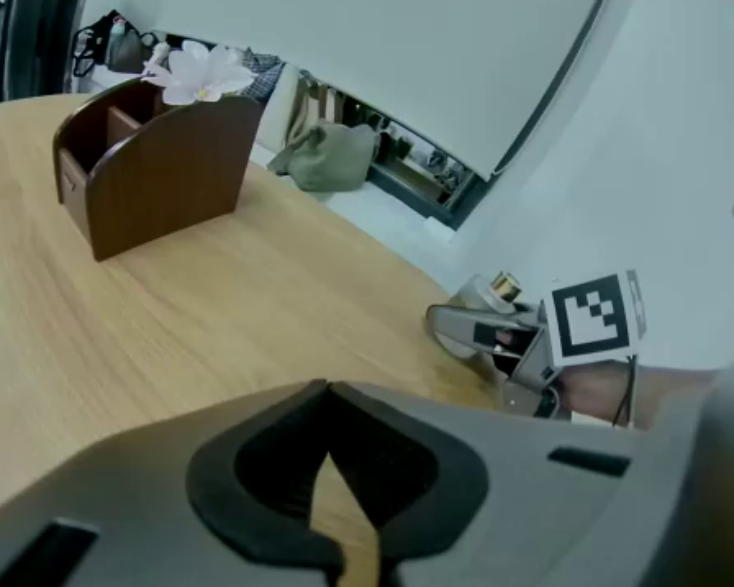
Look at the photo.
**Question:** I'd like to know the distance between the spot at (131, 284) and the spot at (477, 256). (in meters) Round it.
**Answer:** about 0.68 meters

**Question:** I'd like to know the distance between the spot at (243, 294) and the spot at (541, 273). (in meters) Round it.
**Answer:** about 0.70 meters

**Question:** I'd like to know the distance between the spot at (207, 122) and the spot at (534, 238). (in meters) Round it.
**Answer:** about 0.69 meters

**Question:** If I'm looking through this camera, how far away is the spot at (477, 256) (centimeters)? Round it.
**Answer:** about 63 centimeters

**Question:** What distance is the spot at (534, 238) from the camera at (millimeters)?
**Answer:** about 565 millimeters

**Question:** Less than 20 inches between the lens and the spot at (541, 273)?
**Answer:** no

